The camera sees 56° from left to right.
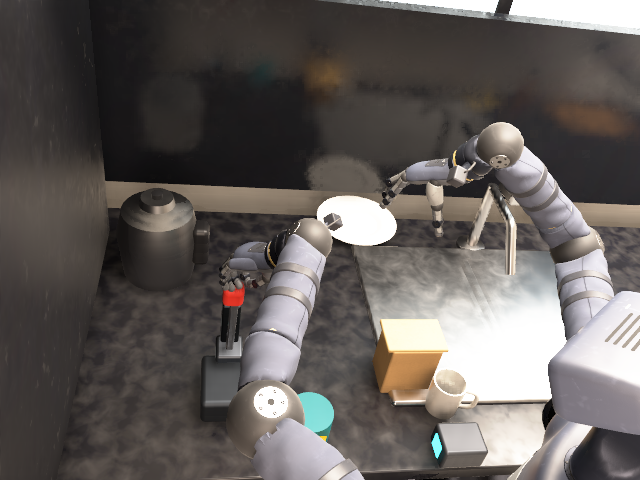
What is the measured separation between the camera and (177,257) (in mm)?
1539

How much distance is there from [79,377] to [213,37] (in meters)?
0.932

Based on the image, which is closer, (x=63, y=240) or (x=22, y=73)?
(x=22, y=73)

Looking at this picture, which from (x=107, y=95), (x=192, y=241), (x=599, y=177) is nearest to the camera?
(x=192, y=241)

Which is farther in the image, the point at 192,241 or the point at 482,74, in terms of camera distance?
the point at 482,74

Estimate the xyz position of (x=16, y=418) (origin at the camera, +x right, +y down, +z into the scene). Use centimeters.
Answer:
(-45.1, 26.6, 90.2)

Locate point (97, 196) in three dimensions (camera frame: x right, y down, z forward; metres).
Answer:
(-0.565, -0.110, 1.539)

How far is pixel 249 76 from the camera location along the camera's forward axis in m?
1.717

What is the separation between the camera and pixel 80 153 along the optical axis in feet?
4.301

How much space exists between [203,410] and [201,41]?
38.05 inches

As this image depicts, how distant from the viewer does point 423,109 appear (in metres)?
1.859

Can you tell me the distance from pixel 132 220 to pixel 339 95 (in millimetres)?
710

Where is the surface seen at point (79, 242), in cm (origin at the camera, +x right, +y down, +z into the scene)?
(-52.7, 0.5, 132.9)

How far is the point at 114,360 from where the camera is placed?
1.409 metres

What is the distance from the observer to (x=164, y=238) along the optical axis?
1491 mm

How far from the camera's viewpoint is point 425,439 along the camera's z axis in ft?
4.480

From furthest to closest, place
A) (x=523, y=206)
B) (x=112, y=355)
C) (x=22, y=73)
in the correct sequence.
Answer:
(x=112, y=355), (x=523, y=206), (x=22, y=73)

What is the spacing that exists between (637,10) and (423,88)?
76.3cm

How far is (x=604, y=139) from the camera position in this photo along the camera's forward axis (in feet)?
6.630

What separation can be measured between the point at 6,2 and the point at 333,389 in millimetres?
1024

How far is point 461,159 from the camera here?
99.7 cm

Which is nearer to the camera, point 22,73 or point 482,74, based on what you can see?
point 22,73

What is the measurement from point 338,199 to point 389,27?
0.583 meters
